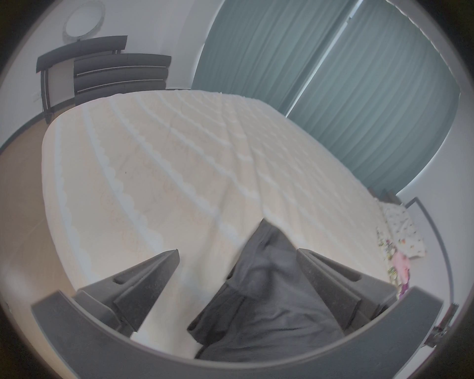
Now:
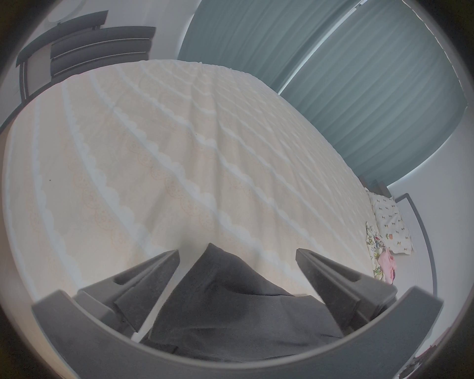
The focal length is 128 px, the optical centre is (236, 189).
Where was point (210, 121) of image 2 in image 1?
[243, 143]
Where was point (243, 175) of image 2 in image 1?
[273, 182]
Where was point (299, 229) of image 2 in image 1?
[317, 223]
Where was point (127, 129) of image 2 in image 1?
[188, 145]
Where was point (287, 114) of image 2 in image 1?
[296, 135]
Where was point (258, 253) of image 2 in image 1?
[291, 234]
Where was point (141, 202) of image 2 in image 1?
[212, 194]
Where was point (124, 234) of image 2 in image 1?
[202, 214]
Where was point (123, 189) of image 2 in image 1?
[197, 185]
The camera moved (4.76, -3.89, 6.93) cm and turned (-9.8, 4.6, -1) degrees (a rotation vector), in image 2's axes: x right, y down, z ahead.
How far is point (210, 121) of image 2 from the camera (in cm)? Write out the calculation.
Match in image 1: (243, 143)
Lens distortion: too large to triangulate
Depth: about 23.3 cm
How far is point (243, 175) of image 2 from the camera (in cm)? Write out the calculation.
Match in image 1: (273, 182)
Lens distortion: small
Corrected for the turn = (273, 182) rotated by (9.8, -4.6, 1) degrees = (263, 161)
Shift in x = 263 - 243 = 20 px
Pixels from centre = 263 - 236 = 27 px
Depth = (focal length * move right - pixels from centre * move ahead) / shift = (128 * 4.76 - 27 * 6.93) / 20 = (609.28 - 187.11) / 20 = 422.17 / 20 = 21.1 cm
